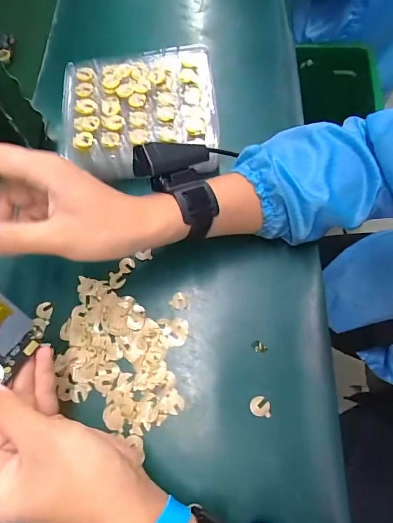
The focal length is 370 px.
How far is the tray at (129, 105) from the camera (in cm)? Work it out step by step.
Opposite edges: (62, 113), (217, 114)
True size: about 18.4 cm
Size in pixels = sqrt((217 - 62)^2 + (114 - 113)^2) = 155 px
Distance = focal length * true size / size in pixels = 370 * 18.4 / 155 = 43.9 cm
